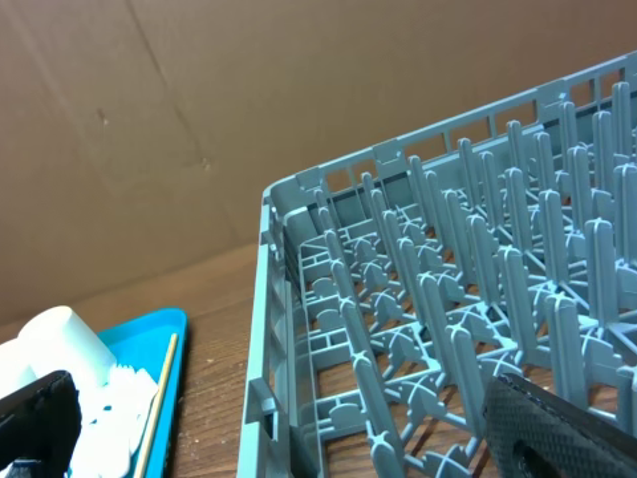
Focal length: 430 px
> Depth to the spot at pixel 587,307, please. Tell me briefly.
12.7 inches.
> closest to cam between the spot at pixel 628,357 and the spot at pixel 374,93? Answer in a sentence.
The spot at pixel 628,357 is the nearer one.
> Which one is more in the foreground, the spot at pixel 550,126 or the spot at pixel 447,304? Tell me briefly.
Closer: the spot at pixel 447,304
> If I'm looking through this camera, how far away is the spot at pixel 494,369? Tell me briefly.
11.3 inches from the camera.
